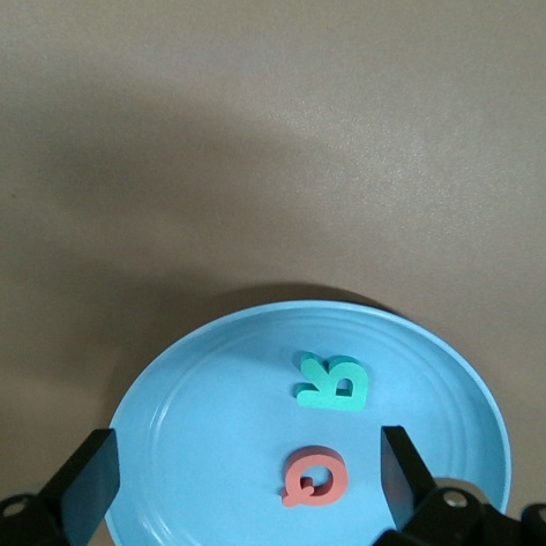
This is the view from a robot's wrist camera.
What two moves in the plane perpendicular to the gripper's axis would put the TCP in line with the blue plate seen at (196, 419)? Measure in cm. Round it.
left: 3; down: 2
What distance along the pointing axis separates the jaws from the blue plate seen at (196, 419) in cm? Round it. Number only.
6
